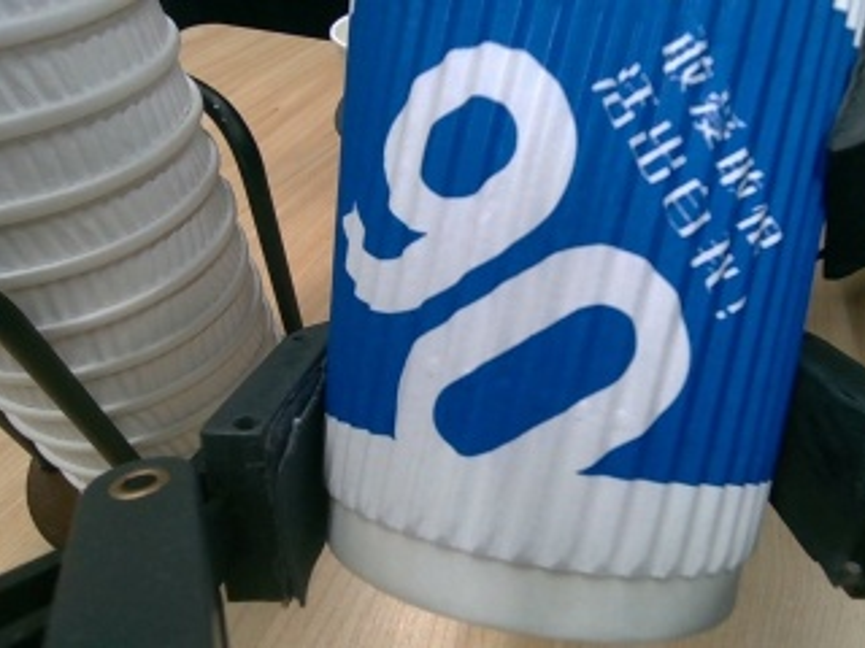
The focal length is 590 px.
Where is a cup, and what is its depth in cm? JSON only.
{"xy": [585, 144], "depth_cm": 5.6}
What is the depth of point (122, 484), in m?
0.07
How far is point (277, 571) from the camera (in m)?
0.07
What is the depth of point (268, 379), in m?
0.08
